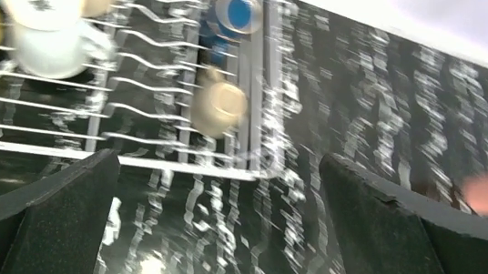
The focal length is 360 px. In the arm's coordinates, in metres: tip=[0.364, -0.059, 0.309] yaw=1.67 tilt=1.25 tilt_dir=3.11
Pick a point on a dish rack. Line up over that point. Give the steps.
Dish rack: pixel (160, 162)
Where the gripper would land: (123, 218)
Offset right in the picture ≈ 0.037 m
Offset up in the picture ≈ 0.070 m
Picture right, in the arm's axes = (cos(yaw), sin(yaw)) = (cos(1.67), sin(1.67)) = (-0.099, 0.995)
Picture up, in the arm's axes = (-sin(yaw), cos(yaw)) = (-0.995, -0.099)
Move = offset right · picture right + offset up · picture up = 0.037 · (-0.099, 0.995) + 0.070 · (-0.995, -0.099) = (-0.073, 0.030) m
Target = tip + move = (0.364, -0.059) + (-0.073, 0.030) = (0.291, -0.029) m
Distance to move = √((-0.073)² + 0.030²) = 0.079 m
Lined up before the move (within 0.02 m)? 0.079 ≥ 0.02, so no
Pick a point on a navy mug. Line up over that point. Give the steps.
Navy mug: pixel (238, 14)
Where the gripper would land: (123, 218)
Offset right in the picture ≈ 0.096 m
Offset up in the picture ≈ 0.236 m
Picture right, in the arm's axes = (cos(yaw), sin(yaw)) = (cos(1.67), sin(1.67)) = (-0.099, 0.995)
Picture up, in the arm's axes = (-sin(yaw), cos(yaw)) = (-0.995, -0.099)
Move = offset right · picture right + offset up · picture up = 0.096 · (-0.099, 0.995) + 0.236 · (-0.995, -0.099) = (-0.244, 0.072) m
Target = tip + move = (0.364, -0.059) + (-0.244, 0.072) = (0.120, 0.013) m
Distance to move = √((-0.244)² + 0.072²) = 0.254 m
Lined up before the move (within 0.02 m)? 0.254 ≥ 0.02, so no
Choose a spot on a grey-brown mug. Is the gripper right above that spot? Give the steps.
Grey-brown mug: pixel (218, 104)
Where the gripper would land: (123, 218)
Offset right in the picture ≈ 0.084 m
Offset up in the picture ≈ 0.125 m
Picture right, in the arm's axes = (cos(yaw), sin(yaw)) = (cos(1.67), sin(1.67)) = (-0.099, 0.995)
Picture up, in the arm's axes = (-sin(yaw), cos(yaw)) = (-0.995, -0.099)
Move = offset right · picture right + offset up · picture up = 0.084 · (-0.099, 0.995) + 0.125 · (-0.995, -0.099) = (-0.133, 0.071) m
Target = tip + move = (0.364, -0.059) + (-0.133, 0.071) = (0.231, 0.012) m
Distance to move = √((-0.133)² + 0.071²) = 0.151 m
Lined up (within 0.02 m)? 0.151 ≥ 0.02, so no
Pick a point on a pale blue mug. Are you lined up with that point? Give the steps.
Pale blue mug: pixel (45, 24)
Where the gripper would land: (123, 218)
Offset right in the picture ≈ -0.103 m
Offset up in the picture ≈ 0.157 m
Picture right, in the arm's axes = (cos(yaw), sin(yaw)) = (cos(1.67), sin(1.67)) = (-0.099, 0.995)
Picture up, in the arm's axes = (-sin(yaw), cos(yaw)) = (-0.995, -0.099)
Move = offset right · picture right + offset up · picture up = -0.103 · (-0.099, 0.995) + 0.157 · (-0.995, -0.099) = (-0.146, -0.118) m
Target = tip + move = (0.364, -0.059) + (-0.146, -0.118) = (0.218, -0.177) m
Distance to move = √((-0.146)² + (-0.118)²) = 0.188 m
Lined up (within 0.02 m)? 0.188 ≥ 0.02, so no
